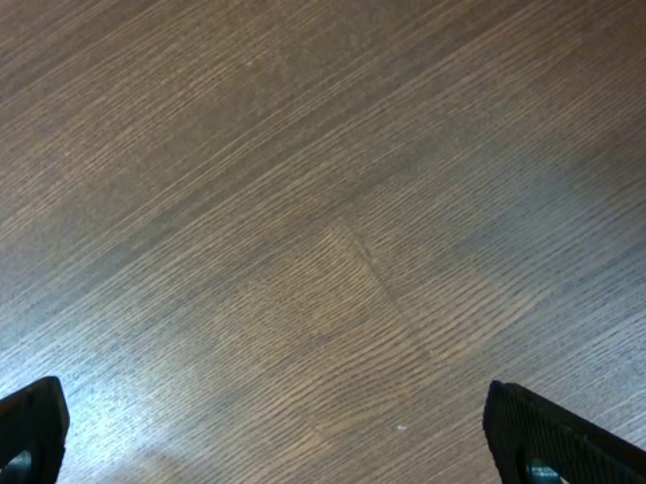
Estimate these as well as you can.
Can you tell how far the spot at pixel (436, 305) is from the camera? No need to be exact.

250mm

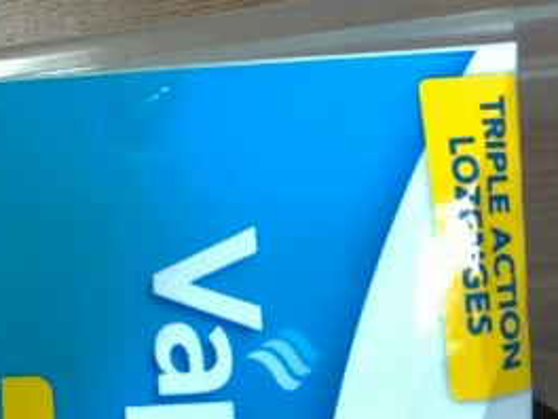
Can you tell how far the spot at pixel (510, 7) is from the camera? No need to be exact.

168mm

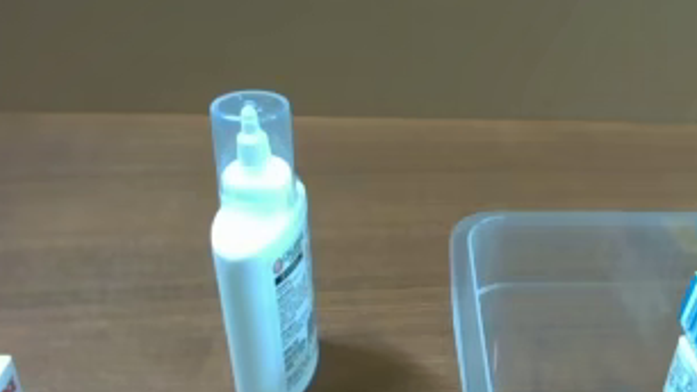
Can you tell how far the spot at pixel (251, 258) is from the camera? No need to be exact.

294mm

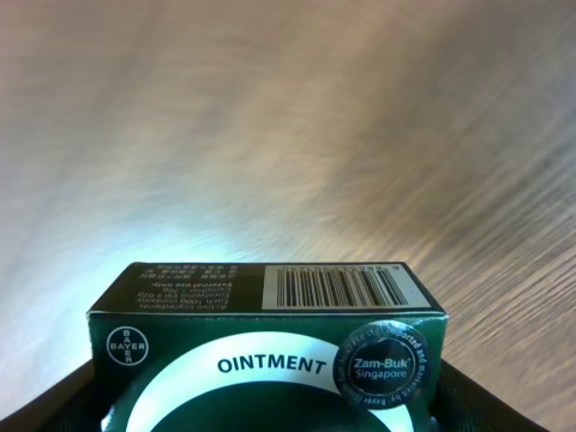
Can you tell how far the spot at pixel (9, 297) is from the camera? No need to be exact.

228mm

